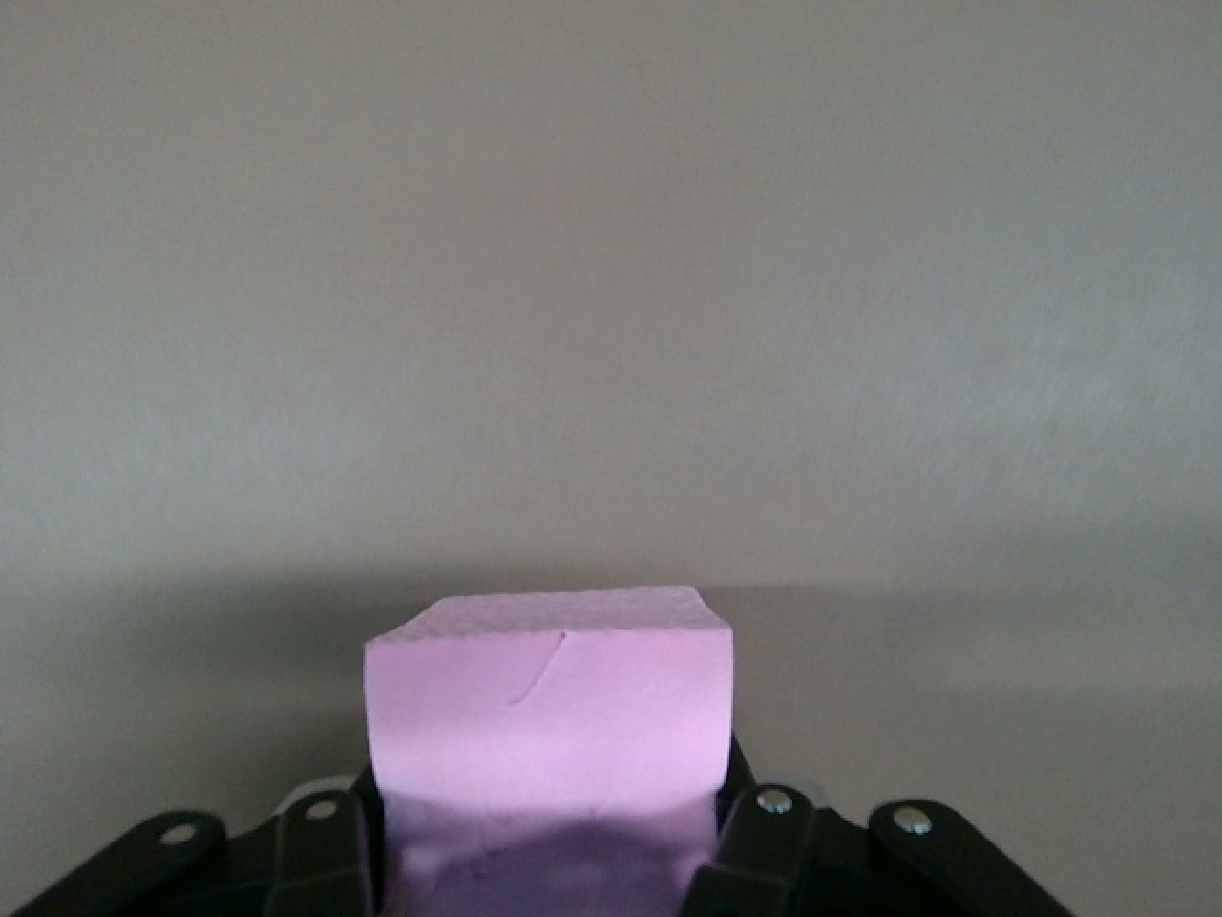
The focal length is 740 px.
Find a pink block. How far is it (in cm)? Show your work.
Pixel: (548, 730)
Edges: (371, 751), (726, 751)
Size in pixels = 726 - 371 = 355 px
True size ≈ 5.7 cm
Distance from the camera = focal length × true size / size in pixels = 740 × 5.7 / 355 = 11.9 cm
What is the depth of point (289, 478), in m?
0.251
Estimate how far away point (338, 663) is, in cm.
24.7
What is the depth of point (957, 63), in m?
0.232
